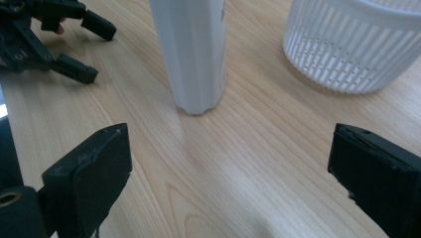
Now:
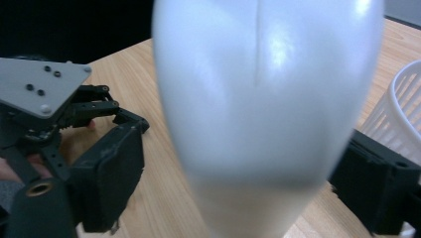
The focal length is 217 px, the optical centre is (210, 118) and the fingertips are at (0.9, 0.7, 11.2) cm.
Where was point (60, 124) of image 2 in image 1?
[27, 3]
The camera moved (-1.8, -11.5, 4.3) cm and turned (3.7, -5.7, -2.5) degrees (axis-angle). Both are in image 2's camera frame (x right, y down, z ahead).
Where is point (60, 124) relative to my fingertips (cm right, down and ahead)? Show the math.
In image 1: (27, 3)
Lens distortion: small
Corrected for the turn = (27, 3) rotated by (-3.7, 5.7, 2.5) degrees = (70, 21)
Parallax in y = 21 - 124 = -103 px
Pixels from centre = 21 - 118 = -97 px
Depth = (focal length * move down - pixels from centre * move ahead) / parallax = (217 * (-11.5) - (-97) * 4.3) / (-103) = (-2495.5 - (-417.1)) / (-103) = -2078.4 / (-103) = 20.2 cm
Right of the camera = (x - centre x) * depth / focal length = (60 - 210) * 20.2 / 217 = -14.0 cm
Down from the camera = (y - centre y) * depth / focal length = (124 - 118) * 20.2 / 217 = 0.6 cm
From the fingertips = (right, down, depth) - fingertips = (-14.0, 0.6, 20.2) - (0.9, 0.7, 11.2) = (-14.9, -0.1, 9.0) cm
If I closed now, would that point be between the fingertips? no
